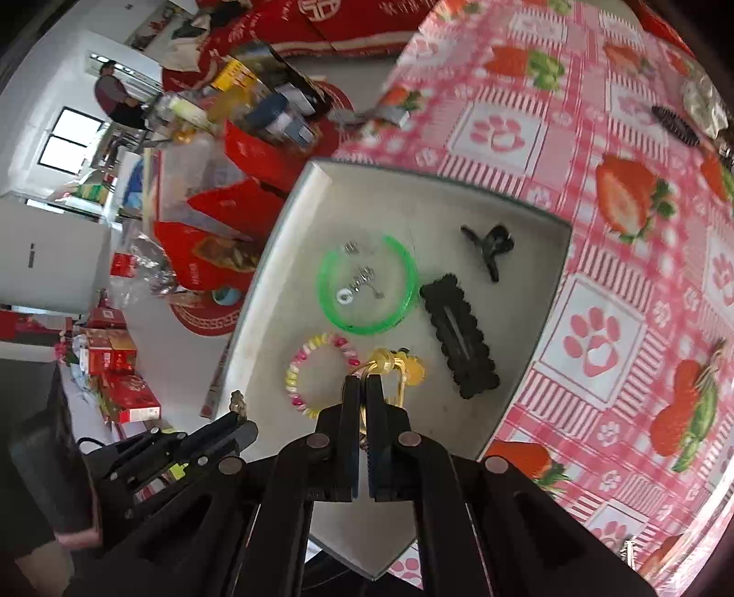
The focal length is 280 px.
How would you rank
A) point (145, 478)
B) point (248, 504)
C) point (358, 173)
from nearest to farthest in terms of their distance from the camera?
1. point (248, 504)
2. point (145, 478)
3. point (358, 173)

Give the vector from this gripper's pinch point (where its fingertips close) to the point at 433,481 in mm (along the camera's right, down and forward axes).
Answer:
(17, 5, -70)

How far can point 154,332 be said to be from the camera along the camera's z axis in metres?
1.411

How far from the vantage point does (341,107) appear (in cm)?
51.4

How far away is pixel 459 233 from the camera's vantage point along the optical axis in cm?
18.3

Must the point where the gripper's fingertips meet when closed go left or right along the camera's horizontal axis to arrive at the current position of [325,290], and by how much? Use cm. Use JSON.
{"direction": "left", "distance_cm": 2.8}

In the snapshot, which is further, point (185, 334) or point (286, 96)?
point (185, 334)

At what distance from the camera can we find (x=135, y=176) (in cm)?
51.5

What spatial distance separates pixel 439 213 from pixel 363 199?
0.068m

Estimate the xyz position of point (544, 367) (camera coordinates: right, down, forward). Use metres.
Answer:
(0.121, 0.035, 0.155)

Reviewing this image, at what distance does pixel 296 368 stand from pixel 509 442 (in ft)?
0.568

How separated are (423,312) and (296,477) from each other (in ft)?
0.485

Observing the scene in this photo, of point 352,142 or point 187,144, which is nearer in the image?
point 352,142

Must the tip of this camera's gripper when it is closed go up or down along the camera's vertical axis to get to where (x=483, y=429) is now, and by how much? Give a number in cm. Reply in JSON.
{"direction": "down", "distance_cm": 3.9}

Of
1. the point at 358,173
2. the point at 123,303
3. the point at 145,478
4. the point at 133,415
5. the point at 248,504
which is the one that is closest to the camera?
the point at 248,504

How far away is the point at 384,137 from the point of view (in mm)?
230

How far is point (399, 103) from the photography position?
0.227 meters

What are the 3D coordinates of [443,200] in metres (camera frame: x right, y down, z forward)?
(0.059, -0.080, 0.183)

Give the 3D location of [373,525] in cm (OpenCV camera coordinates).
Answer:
(1.1, 17.5, 18.6)

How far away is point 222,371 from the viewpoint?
23.3cm

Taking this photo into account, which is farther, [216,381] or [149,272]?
[149,272]

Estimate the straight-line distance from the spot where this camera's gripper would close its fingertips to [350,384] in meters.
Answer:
0.017

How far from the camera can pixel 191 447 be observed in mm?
148

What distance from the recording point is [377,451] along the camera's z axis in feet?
0.245

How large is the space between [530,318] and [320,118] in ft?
2.030

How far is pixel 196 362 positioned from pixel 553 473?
1.373 metres

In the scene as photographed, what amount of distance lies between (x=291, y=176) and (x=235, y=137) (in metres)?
0.123
